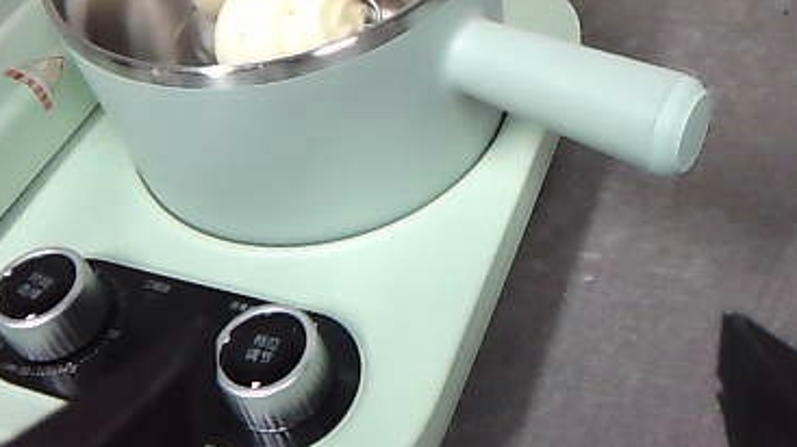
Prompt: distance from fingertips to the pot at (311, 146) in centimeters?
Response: 19.7

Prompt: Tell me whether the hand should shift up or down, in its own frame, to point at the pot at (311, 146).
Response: down

